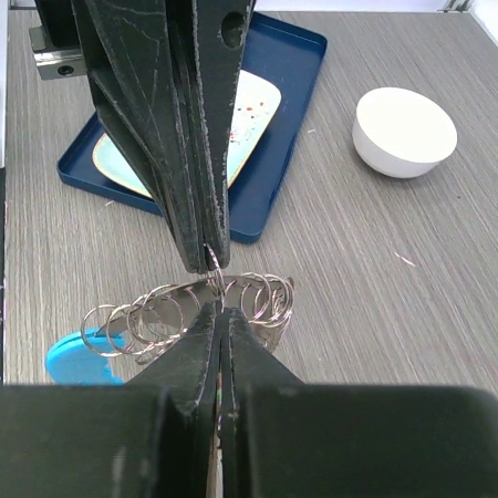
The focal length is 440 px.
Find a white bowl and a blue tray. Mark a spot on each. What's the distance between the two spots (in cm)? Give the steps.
White bowl: pixel (405, 133), depth ≈ 48.9 cm
Blue tray: pixel (284, 54), depth ≈ 56.8 cm
Difference across the image ≈ 18.0 cm
Depth difference = 56.8 − 48.9 = 7.9 cm
Distance = √(difference across the image² + depth difference²) = √(18.0² + 7.9²) = 19.7 cm
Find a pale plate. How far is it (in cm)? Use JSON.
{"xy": [257, 102], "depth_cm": 49.4}
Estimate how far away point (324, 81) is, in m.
0.55
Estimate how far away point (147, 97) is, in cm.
12.1
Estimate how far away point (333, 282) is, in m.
0.41
